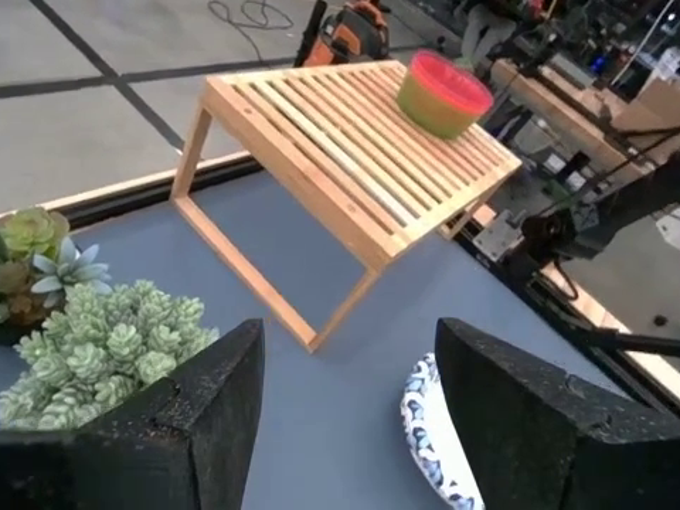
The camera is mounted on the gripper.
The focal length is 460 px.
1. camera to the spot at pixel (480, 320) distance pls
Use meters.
0.722 meters
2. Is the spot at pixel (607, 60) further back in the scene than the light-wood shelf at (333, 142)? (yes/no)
yes
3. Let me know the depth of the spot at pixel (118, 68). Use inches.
89.7 inches
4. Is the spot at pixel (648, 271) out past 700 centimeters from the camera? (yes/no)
no
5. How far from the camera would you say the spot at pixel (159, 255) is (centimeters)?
50.0 centimeters
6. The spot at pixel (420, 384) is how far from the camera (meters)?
0.486 meters
